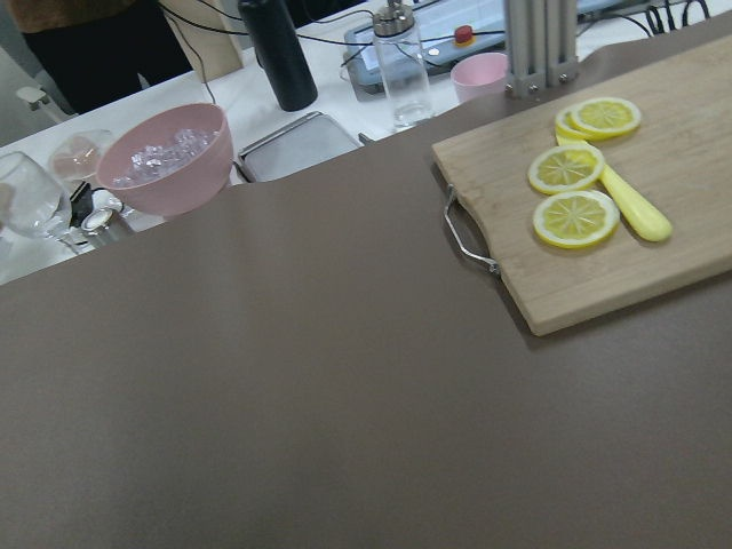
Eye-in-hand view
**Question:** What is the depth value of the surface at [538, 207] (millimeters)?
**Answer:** Its depth is about 411 millimeters.

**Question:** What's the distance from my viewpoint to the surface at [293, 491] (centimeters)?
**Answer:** Roughly 34.7 centimeters from the viewpoint.

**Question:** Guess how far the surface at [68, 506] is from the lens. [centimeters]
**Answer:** It's about 39.0 centimeters away.

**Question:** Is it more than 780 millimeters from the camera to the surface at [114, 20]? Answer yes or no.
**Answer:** Yes.

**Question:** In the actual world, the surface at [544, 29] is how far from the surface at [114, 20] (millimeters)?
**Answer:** It's about 1195 millimeters.

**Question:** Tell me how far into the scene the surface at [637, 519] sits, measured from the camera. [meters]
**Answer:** I'd estimate 0.280 meters.

